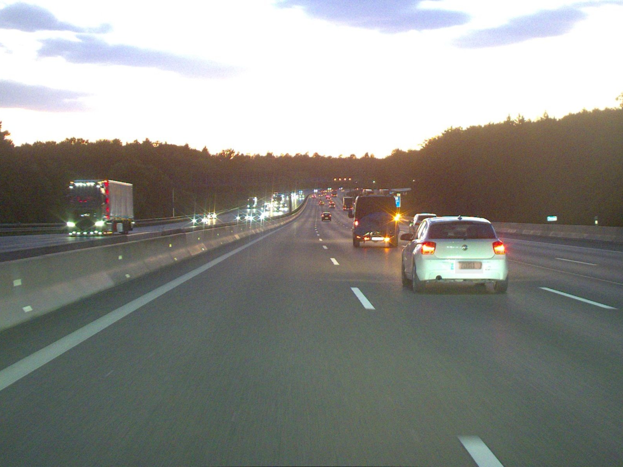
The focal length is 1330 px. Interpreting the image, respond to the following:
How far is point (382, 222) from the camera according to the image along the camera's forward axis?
57.4 meters

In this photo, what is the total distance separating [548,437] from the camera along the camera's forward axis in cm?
903

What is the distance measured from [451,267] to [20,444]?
15.1m

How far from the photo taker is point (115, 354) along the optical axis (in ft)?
45.8

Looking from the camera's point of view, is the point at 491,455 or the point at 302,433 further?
the point at 302,433

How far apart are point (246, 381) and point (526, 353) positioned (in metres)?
3.86

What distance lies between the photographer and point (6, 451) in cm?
842

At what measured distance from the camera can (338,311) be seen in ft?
66.5

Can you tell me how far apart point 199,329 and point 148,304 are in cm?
425

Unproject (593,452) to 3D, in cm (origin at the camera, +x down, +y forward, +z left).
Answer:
(138, 844, -178)

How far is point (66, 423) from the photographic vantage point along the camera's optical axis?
9.52 metres

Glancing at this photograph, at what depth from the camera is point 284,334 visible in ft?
53.7

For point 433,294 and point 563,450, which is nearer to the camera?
point 563,450

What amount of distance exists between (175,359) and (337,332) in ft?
11.9

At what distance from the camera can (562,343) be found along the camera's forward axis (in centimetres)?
1545

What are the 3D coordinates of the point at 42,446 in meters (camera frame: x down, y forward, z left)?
(1.38, 8.72, 1.76)

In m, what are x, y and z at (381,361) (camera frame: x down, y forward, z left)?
(1.29, 13.57, -0.71)

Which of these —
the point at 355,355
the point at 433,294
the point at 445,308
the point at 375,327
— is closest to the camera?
the point at 355,355

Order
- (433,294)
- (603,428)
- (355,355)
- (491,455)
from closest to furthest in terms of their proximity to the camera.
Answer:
(491,455) < (603,428) < (355,355) < (433,294)

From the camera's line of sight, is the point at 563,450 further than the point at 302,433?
No

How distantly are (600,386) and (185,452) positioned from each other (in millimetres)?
4716

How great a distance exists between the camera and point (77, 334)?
16.1 m

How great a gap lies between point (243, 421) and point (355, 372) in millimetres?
3094
